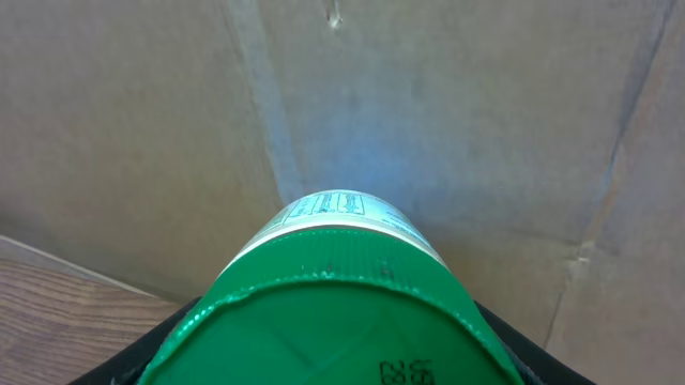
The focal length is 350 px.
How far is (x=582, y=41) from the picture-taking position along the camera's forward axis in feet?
0.35

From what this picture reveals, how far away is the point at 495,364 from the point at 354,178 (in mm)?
124

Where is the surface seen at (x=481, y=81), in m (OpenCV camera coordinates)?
(0.051, -0.040, 0.126)

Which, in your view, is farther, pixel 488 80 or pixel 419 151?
pixel 419 151

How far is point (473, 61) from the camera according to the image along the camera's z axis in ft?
0.40

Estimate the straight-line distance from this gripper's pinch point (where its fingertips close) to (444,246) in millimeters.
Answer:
98

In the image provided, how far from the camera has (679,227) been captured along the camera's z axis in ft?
0.43

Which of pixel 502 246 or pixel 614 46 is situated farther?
pixel 502 246

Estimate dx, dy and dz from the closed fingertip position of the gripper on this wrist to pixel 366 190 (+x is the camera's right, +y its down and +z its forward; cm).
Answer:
(1.4, -3.5, 7.8)

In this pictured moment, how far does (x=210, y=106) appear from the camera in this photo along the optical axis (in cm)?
17.6

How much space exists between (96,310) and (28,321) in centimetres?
6.4

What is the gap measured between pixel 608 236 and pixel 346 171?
116 mm

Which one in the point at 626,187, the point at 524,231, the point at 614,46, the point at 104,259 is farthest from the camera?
the point at 104,259

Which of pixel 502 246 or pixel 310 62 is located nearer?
pixel 310 62

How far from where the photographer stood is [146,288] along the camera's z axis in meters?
0.33

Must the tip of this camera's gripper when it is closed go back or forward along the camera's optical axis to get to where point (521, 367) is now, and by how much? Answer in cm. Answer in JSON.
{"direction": "back", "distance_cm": 3.4}

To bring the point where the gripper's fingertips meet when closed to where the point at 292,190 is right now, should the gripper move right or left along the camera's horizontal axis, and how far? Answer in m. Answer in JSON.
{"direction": "left", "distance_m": 0.025}

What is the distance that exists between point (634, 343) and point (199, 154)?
9.73 inches

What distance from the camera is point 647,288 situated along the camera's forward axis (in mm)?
150

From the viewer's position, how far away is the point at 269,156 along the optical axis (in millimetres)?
182

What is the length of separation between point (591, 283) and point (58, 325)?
1.330ft

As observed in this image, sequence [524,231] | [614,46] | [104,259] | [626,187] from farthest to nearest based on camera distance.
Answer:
[104,259], [524,231], [626,187], [614,46]

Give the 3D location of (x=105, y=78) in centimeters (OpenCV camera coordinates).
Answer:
(-13.1, -6.3, 19.2)

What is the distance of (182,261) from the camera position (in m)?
0.28

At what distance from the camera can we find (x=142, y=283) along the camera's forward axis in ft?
1.08

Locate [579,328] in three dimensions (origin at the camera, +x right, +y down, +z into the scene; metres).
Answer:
(0.123, 0.070, 0.175)

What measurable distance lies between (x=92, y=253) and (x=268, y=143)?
11.14 inches
